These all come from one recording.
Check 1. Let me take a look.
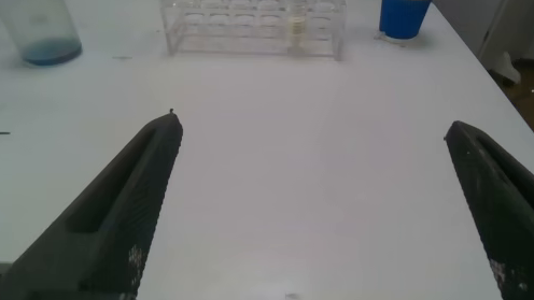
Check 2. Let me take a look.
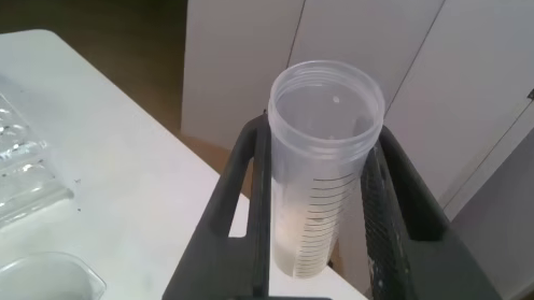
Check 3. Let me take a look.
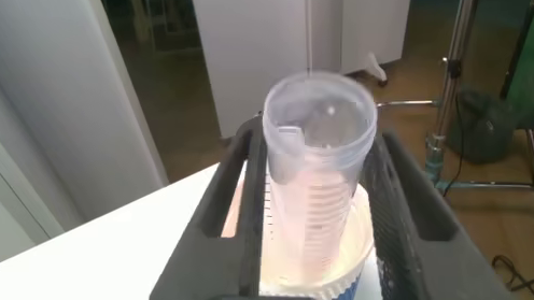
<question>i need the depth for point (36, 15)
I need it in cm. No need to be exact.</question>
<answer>73 centimeters</answer>
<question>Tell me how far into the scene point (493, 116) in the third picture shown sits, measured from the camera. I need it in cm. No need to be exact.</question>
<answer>117 centimeters</answer>
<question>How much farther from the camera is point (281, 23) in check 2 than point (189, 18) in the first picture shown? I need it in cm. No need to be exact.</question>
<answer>70 centimeters</answer>
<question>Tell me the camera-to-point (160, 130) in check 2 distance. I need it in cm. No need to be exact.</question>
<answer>56 centimeters</answer>
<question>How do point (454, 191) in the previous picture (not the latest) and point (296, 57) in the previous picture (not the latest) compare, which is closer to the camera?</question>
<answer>point (454, 191) in the previous picture (not the latest)</answer>
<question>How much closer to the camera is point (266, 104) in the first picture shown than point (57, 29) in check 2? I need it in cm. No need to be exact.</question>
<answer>180 centimeters</answer>
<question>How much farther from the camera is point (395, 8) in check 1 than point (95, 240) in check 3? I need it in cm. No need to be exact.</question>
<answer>20 centimeters</answer>
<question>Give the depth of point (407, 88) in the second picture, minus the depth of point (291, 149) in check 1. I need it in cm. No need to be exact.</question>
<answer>63 centimeters</answer>
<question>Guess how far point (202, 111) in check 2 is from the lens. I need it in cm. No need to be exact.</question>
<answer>154 centimeters</answer>
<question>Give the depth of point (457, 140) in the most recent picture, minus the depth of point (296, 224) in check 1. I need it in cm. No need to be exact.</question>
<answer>99 centimeters</answer>
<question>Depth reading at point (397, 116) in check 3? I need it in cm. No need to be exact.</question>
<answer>152 centimeters</answer>
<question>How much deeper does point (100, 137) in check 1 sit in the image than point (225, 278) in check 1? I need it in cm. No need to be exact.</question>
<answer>11 centimeters</answer>
